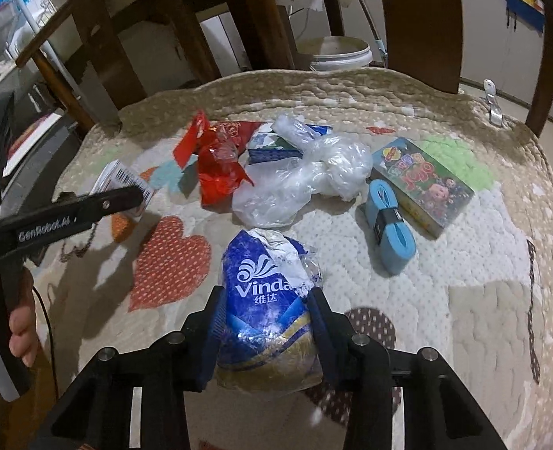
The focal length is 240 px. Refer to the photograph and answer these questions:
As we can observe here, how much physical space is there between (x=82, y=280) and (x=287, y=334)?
0.263 metres

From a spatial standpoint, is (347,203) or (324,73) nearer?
(347,203)

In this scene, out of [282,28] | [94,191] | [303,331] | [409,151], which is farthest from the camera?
[282,28]

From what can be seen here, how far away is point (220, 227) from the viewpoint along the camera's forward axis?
0.200 m

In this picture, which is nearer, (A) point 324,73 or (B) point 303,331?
(B) point 303,331

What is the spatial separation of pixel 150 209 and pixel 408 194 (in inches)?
9.82

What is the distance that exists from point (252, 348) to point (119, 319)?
15.7 centimetres

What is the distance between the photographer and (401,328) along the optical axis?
0.127 metres

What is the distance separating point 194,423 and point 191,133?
0.787 feet

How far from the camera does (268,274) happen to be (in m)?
0.117

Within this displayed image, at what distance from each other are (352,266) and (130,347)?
0.190m

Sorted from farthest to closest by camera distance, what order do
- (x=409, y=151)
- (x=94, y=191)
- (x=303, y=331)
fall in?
(x=409, y=151), (x=94, y=191), (x=303, y=331)

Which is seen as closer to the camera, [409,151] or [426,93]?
[409,151]

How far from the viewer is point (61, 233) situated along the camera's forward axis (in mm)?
91

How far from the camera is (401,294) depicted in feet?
0.457

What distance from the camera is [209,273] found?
179 mm

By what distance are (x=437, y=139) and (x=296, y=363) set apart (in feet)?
0.846

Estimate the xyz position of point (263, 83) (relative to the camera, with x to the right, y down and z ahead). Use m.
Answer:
(-0.015, -0.178, 0.264)

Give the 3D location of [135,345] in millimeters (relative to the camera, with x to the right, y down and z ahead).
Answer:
(-116, 99, 155)

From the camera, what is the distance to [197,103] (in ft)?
0.973

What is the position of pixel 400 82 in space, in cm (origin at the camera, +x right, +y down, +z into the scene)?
(14.8, -16.8, 21.9)

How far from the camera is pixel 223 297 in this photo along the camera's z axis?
0.107 m

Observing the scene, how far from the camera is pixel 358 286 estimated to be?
15.0cm
